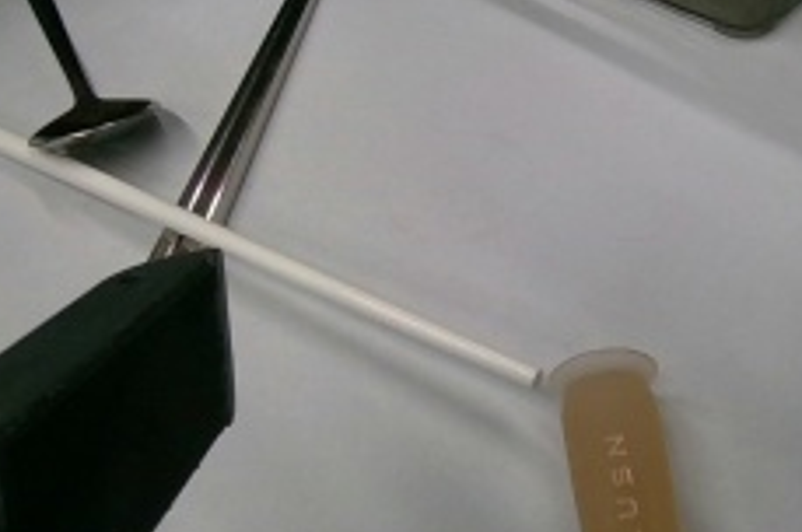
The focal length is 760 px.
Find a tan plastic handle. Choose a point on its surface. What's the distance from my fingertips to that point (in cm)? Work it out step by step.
Where the fingertips would meet: at (577, 261), depth: about 11.2 cm
Tan plastic handle: at (614, 418), depth: about 13.6 cm
Ahead = object depth - fingertip depth = 13.6 - 11.2 = 2.4 cm
Right of the fingertips: about 0.8 cm
Down from the fingertips: about 2.9 cm
Straight-line distance = sqrt(ahead^2 + right^2 + down^2) = sqrt(2.4^2 + 0.8^2 + 2.9^2) = 3.8 cm
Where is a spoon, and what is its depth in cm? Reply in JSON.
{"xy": [99, 120], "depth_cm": 22.5}
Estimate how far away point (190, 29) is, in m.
0.27
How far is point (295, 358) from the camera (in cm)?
17.1
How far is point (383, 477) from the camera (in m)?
0.15
